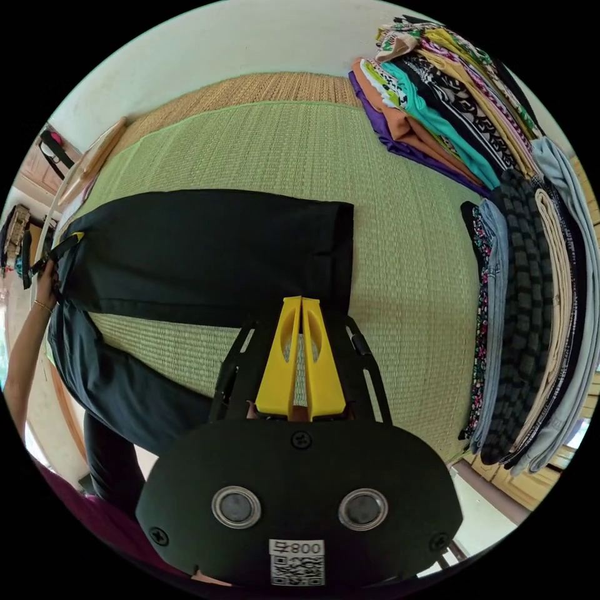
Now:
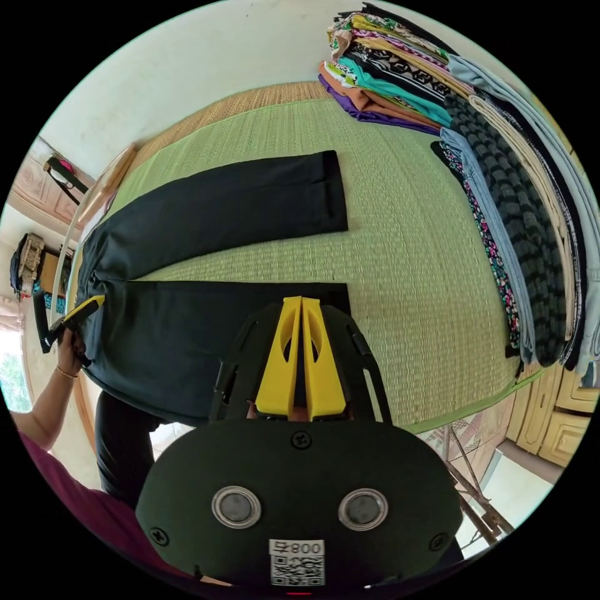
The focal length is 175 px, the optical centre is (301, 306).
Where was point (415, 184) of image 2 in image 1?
[433, 268]
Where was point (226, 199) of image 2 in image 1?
[208, 249]
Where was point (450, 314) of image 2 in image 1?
[417, 414]
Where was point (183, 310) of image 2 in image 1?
[165, 378]
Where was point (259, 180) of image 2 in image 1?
[251, 230]
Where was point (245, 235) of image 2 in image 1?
[229, 314]
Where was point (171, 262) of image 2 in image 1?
[146, 317]
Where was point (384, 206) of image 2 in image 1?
[391, 301]
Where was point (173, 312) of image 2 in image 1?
[155, 376]
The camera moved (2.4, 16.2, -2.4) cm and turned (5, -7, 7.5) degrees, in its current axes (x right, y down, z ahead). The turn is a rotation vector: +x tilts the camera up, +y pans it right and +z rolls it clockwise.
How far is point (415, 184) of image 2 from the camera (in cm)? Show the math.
In image 1: (433, 268)
Lens distortion: too large to triangulate
Estimated depth ~ 24.8 cm
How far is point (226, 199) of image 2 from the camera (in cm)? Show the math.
In image 1: (208, 249)
Lens distortion: too large to triangulate
Estimated depth ~ 29.0 cm
